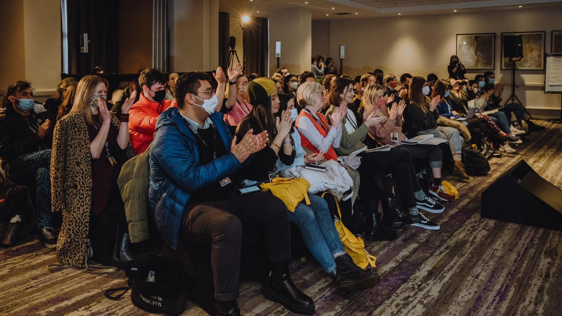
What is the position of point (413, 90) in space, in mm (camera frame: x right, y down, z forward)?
(1540, -783, 5137)

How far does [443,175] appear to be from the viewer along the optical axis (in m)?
5.67

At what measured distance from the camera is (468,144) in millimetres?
5820

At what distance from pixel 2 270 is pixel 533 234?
13.0 ft

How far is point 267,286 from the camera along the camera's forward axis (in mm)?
2539

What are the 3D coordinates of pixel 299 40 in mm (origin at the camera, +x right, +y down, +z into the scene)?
(480, -3116, 11695)

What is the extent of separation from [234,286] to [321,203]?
2.71 ft

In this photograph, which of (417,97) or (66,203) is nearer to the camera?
(66,203)

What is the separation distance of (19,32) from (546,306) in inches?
248

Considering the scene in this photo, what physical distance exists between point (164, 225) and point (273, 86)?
1.10 metres

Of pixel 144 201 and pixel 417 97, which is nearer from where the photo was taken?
pixel 144 201

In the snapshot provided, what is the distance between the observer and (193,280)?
97.0 inches

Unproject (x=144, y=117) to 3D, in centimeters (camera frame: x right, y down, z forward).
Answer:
(-106, -31, 342)

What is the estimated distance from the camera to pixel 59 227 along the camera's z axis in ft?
11.7

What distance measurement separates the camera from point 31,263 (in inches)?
120

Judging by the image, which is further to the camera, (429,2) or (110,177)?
(429,2)

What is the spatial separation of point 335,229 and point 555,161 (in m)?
5.14

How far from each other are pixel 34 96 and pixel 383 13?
1010 cm

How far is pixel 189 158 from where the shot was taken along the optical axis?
234 centimetres

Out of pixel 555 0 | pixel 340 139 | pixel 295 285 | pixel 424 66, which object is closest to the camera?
pixel 295 285

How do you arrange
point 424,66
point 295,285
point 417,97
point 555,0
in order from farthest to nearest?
point 424,66, point 555,0, point 417,97, point 295,285

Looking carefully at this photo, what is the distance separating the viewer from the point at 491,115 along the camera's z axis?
7965mm

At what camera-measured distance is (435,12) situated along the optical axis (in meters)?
12.7
